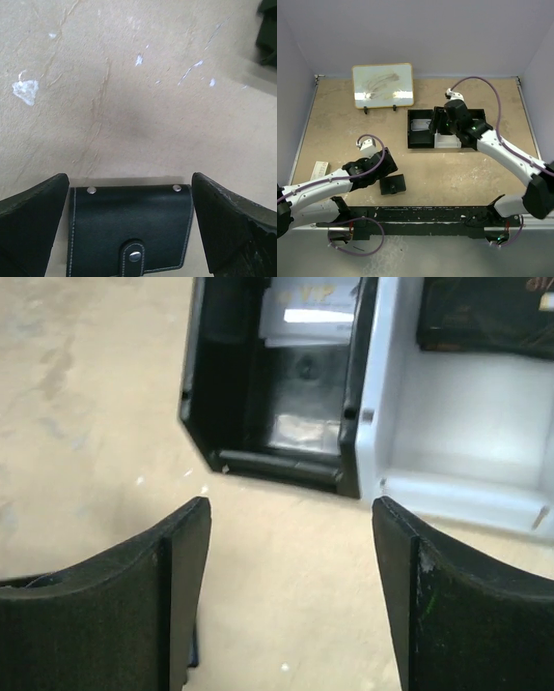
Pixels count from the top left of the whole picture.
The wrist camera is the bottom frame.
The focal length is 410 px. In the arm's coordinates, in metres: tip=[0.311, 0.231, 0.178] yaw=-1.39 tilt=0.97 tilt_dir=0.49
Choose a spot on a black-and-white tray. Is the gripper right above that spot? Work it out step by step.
Black-and-white tray: pixel (365, 416)
Where the gripper would land: (368, 489)
Error right in the picture ≈ 0.006 m
Error up in the picture ≈ 0.043 m
Picture right, in the arm's axes = (cos(yaw), sin(yaw)) = (cos(-1.39), sin(-1.39)) = (0.180, -0.984)
Picture up, in the arm's axes = (-sin(yaw), cos(yaw)) = (0.984, 0.180)
Move = error right × picture right + error up × picture up = 0.006 × (0.180, -0.984) + 0.043 × (0.984, 0.180) = (0.043, 0.002) m
Goal = tip + move = (0.311, 0.231) + (0.043, 0.002) = (0.354, 0.233) m
Length of the move = √(0.043² + 0.002²) = 0.043 m
Lined up (within 0.02 m)? 0.043 ≥ 0.02, so no
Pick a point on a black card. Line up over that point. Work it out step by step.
Black card: pixel (500, 307)
Where the gripper would land: (368, 489)
Error right in the picture ≈ 0.078 m
Error up in the picture ≈ 0.113 m
Picture right, in the arm's axes = (cos(yaw), sin(yaw)) = (cos(-1.39), sin(-1.39)) = (0.180, -0.984)
Picture up, in the arm's axes = (-sin(yaw), cos(yaw)) = (0.984, 0.180)
Move = error right × picture right + error up × picture up = 0.078 × (0.180, -0.984) + 0.113 × (0.984, 0.180) = (0.125, -0.056) m
Goal = tip + move = (0.311, 0.231) + (0.125, -0.056) = (0.436, 0.175) m
Length of the move = √(0.125² + (-0.056)²) = 0.137 m
Lined up already (within 0.02 m)? 0.137 ≥ 0.02, so no
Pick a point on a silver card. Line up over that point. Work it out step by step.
Silver card: pixel (311, 300)
Where the gripper would land: (368, 489)
Error right in the picture ≈ -0.052 m
Error up in the picture ≈ 0.143 m
Picture right, in the arm's axes = (cos(yaw), sin(yaw)) = (cos(-1.39), sin(-1.39)) = (0.180, -0.984)
Picture up, in the arm's axes = (-sin(yaw), cos(yaw)) = (0.984, 0.180)
Move = error right × picture right + error up × picture up = -0.052 × (0.180, -0.984) + 0.143 × (0.984, 0.180) = (0.131, 0.077) m
Goal = tip + move = (0.311, 0.231) + (0.131, 0.077) = (0.442, 0.308) m
Length of the move = √(0.131² + 0.077²) = 0.152 m
Lined up already (within 0.02 m)? 0.152 ≥ 0.02, so no
